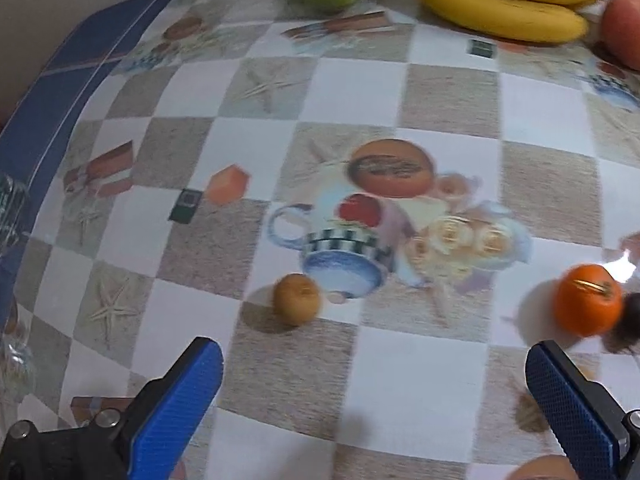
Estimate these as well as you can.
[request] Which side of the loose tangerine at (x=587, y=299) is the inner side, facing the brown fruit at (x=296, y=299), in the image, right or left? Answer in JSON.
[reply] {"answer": "left"}
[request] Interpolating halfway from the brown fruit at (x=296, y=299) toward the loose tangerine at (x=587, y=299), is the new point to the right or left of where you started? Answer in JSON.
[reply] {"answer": "right"}
